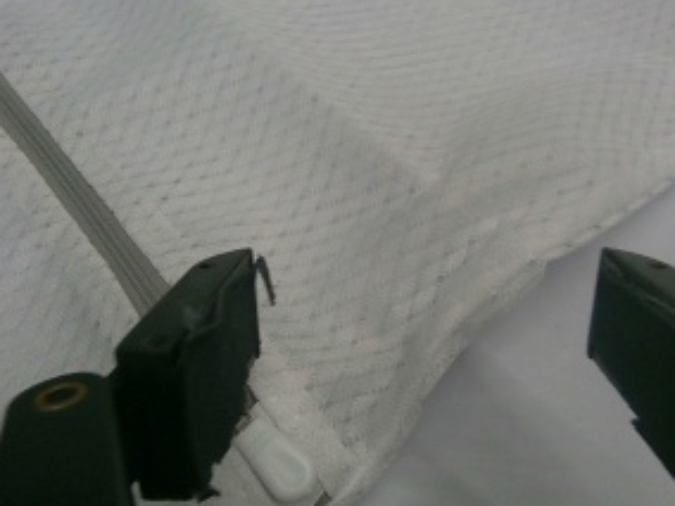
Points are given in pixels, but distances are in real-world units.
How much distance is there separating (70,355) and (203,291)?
80 mm

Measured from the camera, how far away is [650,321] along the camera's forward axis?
3.00 inches

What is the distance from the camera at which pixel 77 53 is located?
195 mm

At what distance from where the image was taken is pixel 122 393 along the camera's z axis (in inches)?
2.75

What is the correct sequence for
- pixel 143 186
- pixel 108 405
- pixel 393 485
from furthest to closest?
pixel 143 186
pixel 393 485
pixel 108 405

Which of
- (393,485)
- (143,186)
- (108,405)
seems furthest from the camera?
(143,186)

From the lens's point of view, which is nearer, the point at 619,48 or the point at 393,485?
the point at 393,485

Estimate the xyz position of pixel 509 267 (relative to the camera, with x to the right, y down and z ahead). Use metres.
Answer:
(0.050, 0.004, 0.145)

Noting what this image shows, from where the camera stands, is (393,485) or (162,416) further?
(393,485)

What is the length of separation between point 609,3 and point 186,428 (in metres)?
0.218

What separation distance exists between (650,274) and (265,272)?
100 mm

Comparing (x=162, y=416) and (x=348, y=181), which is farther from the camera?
(x=348, y=181)

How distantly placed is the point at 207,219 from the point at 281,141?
0.119 feet

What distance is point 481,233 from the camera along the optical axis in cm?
15.1

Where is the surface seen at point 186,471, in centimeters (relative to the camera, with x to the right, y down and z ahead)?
(-2.0, 3.0, 7.2)

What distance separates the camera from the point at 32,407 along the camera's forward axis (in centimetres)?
6.5

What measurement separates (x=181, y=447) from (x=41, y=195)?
0.129m

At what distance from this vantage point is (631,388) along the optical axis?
0.081 meters

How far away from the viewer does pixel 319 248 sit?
6.19 inches

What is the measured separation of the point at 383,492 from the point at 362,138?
0.354ft

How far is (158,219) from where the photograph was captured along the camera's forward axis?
16.3 centimetres

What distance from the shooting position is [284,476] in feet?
0.417

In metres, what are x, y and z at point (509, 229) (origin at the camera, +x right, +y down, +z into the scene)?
(0.051, -0.007, 0.150)
